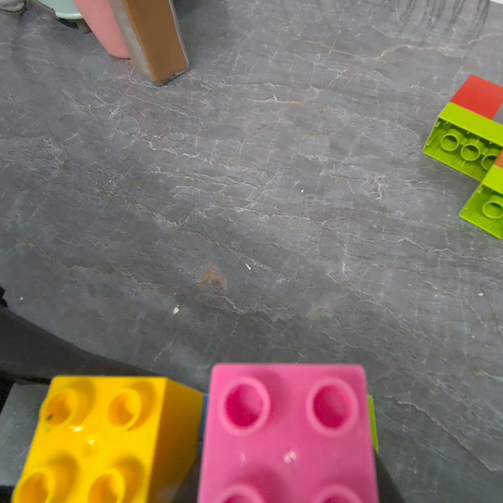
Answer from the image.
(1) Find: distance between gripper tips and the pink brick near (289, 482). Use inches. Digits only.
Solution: 1.8
